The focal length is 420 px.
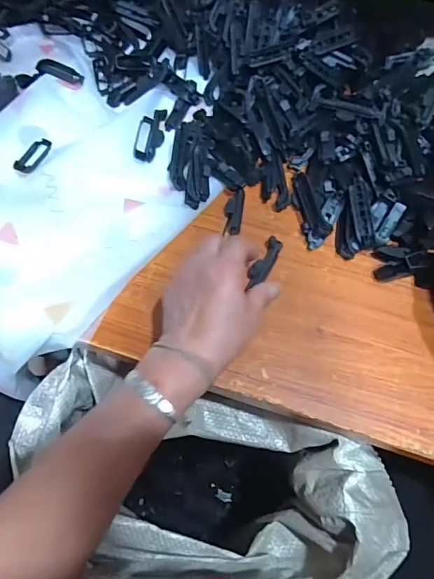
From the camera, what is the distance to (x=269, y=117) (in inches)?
18.59

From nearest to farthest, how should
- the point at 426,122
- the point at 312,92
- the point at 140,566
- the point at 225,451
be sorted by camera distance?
the point at 140,566 < the point at 426,122 < the point at 312,92 < the point at 225,451

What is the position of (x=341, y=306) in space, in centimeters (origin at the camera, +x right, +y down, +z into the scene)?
(12.6, 1.7, 42.5)

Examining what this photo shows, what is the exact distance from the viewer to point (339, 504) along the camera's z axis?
380 mm

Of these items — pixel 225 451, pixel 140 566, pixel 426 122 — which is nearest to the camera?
pixel 140 566

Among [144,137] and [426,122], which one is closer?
[426,122]

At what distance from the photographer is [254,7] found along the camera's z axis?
499 mm

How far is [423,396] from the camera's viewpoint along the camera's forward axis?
392 millimetres

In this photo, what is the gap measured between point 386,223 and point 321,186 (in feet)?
0.26

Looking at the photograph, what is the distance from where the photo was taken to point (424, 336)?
1.359 ft

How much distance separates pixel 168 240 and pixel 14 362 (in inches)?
7.73

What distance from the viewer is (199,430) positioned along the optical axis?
0.46 meters

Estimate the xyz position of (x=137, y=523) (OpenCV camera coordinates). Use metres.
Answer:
(-0.080, 0.235, 0.423)

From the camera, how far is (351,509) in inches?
14.70

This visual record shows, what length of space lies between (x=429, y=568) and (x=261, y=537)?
0.17 metres

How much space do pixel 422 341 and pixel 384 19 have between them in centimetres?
35.8

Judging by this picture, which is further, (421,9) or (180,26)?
(180,26)

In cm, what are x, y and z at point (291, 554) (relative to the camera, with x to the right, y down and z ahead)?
(7.9, 28.1, 44.8)

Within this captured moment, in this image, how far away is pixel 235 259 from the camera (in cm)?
35.7

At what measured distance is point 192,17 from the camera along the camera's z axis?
53.3 centimetres

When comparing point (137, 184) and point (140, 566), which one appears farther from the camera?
point (137, 184)

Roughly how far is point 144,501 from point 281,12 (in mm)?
689

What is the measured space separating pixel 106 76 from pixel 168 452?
1.810 feet
